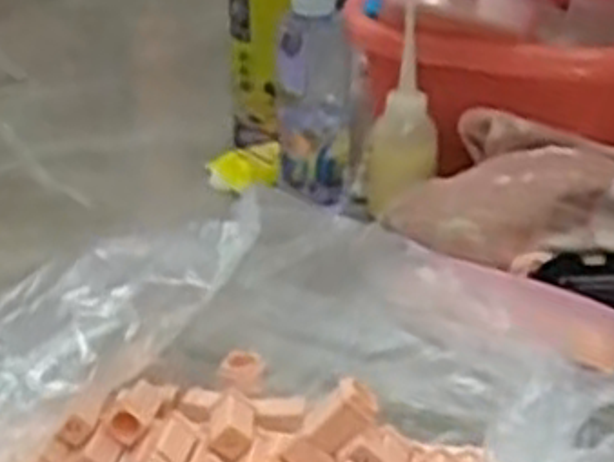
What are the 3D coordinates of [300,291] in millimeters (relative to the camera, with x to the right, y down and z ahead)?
(-4, 38, 754)

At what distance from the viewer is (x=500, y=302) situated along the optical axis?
2.353 ft

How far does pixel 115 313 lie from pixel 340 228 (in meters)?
0.160

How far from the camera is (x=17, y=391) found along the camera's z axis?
1.950 ft

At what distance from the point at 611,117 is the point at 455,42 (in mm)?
134

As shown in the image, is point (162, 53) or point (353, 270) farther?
point (162, 53)

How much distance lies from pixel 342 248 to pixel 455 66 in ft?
0.745

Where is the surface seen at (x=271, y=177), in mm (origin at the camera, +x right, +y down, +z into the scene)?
(-28, -43, 975)

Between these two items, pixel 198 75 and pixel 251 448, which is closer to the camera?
pixel 251 448

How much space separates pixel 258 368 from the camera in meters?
0.708

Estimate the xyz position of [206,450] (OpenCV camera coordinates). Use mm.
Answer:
(-53, 115, 633)

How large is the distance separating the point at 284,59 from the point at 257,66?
8.1 cm

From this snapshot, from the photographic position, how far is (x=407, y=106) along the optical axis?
91.0cm

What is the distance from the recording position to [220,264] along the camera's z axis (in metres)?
0.677

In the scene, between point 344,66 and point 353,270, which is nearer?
point 353,270

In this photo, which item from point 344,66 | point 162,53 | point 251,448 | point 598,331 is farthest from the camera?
point 162,53

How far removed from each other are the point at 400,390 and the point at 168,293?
149 mm

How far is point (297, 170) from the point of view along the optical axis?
96.0 cm

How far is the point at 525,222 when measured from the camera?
0.827m

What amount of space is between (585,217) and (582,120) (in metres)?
0.127

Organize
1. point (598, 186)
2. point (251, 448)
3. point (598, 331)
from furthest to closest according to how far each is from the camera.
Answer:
point (598, 186) → point (598, 331) → point (251, 448)

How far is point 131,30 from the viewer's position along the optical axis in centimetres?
146.3

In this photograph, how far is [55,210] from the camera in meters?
0.972
